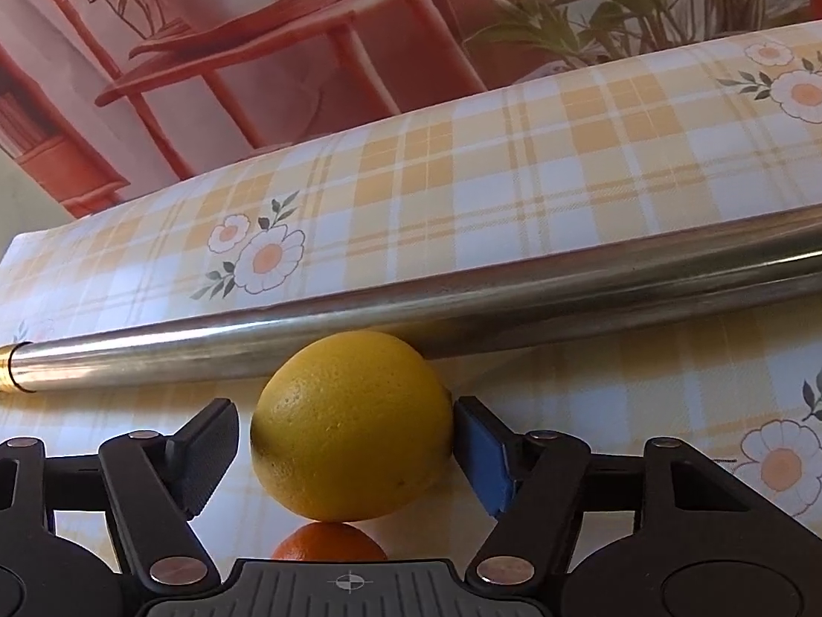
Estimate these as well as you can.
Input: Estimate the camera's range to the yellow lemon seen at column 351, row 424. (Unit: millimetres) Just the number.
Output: 125
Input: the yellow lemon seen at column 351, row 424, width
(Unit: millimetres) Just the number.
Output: 50
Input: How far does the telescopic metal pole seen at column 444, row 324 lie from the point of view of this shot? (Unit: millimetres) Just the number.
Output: 173
